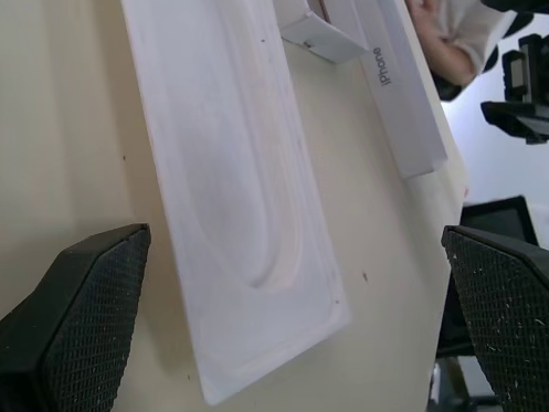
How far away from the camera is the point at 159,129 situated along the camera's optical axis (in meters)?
0.12

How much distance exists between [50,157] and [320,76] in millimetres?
217

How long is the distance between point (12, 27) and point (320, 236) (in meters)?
0.13

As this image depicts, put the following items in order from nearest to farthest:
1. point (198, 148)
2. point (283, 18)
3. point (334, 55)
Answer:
1. point (198, 148)
2. point (283, 18)
3. point (334, 55)

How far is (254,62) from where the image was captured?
174 millimetres

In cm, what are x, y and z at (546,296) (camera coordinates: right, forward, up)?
(4.2, 6.9, -1.4)

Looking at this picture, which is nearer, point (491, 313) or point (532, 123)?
point (491, 313)

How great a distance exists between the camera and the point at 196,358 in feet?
0.32

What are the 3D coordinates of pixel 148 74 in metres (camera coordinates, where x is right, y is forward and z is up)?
(-0.033, 0.113, 0.035)

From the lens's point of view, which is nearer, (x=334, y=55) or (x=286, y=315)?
(x=286, y=315)

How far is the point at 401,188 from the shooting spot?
36.3 cm

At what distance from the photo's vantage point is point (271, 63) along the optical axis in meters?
0.18

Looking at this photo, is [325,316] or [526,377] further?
[325,316]

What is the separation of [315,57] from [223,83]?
0.471ft

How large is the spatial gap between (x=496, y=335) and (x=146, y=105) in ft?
0.30

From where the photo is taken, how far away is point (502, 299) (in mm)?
80

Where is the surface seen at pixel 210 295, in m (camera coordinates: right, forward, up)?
(-0.016, 0.107, -0.022)

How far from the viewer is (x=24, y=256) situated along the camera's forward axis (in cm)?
8.4

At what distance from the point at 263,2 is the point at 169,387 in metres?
0.16

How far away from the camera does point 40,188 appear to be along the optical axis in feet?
0.29

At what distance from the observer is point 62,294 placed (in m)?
0.06

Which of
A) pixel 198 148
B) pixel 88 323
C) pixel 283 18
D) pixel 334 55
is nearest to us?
pixel 88 323

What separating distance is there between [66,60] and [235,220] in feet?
0.21
